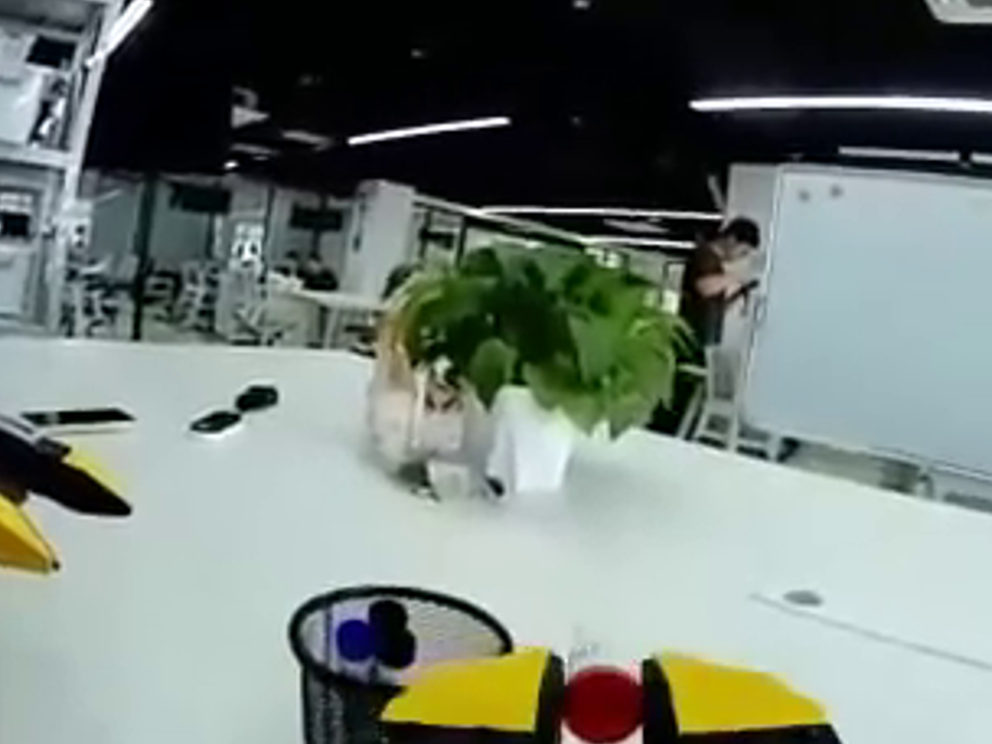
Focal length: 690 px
Pushing the plant to the whiteboard seen at (921, 301) moves it, in depth from the camera, farther
For the whiteboard seen at (921, 301) to be centred across the width of the image, it must move to the left.
In this photo, the way the plant must go, left or right, to reach the whiteboard seen at (921, 301) is right.
